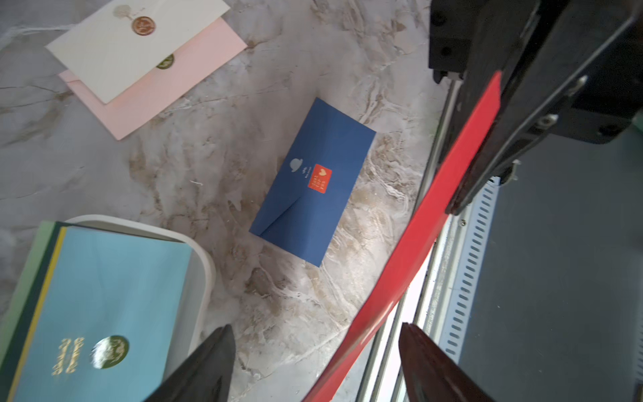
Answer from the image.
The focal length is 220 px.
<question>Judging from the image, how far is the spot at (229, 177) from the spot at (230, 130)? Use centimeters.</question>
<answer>6.5 centimeters</answer>
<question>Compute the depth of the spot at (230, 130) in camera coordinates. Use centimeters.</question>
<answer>32.2 centimeters</answer>
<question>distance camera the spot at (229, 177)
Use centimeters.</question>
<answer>31.3 centimeters</answer>
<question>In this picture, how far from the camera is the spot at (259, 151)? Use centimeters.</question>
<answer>32.5 centimeters</answer>
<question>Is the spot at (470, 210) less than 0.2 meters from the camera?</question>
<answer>No</answer>
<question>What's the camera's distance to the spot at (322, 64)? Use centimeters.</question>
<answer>36.4 centimeters</answer>
